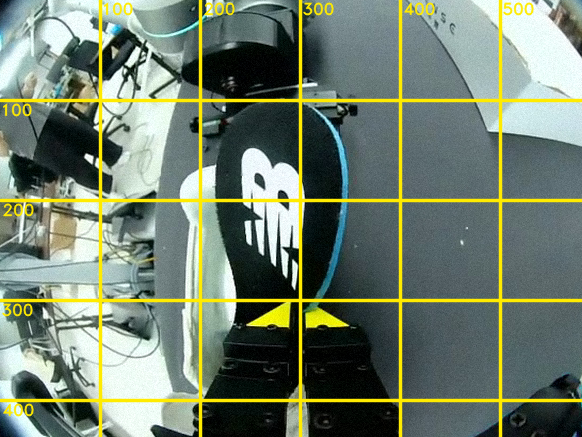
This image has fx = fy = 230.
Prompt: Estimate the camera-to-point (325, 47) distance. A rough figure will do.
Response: About 23 centimeters.

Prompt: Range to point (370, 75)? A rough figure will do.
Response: About 21 centimeters.

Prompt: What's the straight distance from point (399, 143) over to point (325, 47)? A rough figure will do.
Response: About 17 centimeters.

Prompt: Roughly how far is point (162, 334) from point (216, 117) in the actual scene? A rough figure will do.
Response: About 27 centimeters.

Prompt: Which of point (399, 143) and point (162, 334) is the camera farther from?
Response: Point (162, 334).

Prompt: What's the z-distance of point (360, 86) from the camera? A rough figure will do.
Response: About 21 centimeters.

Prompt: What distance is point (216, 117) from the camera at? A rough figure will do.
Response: About 18 centimeters.

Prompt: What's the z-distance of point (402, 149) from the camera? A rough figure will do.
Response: About 19 centimeters.

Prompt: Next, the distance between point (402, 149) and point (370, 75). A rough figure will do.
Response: About 10 centimeters.

